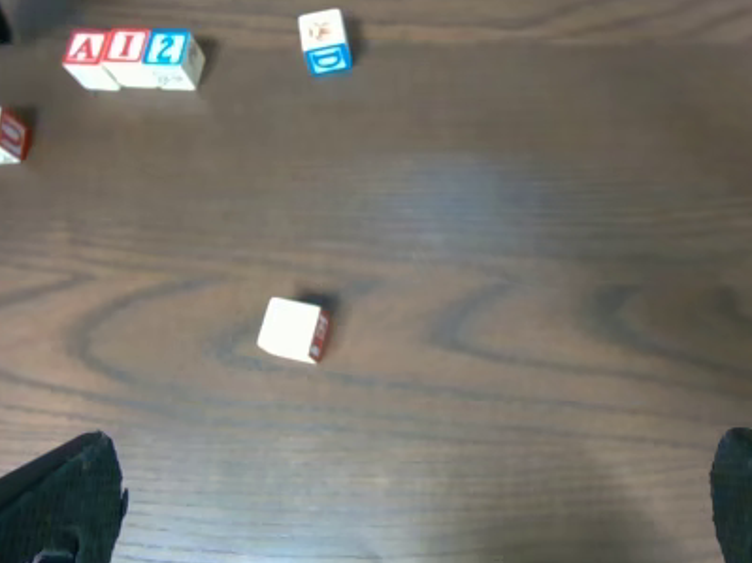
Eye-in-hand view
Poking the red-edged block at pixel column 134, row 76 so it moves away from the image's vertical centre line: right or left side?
Right
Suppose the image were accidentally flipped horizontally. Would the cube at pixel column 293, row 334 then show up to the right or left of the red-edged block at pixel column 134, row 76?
Left
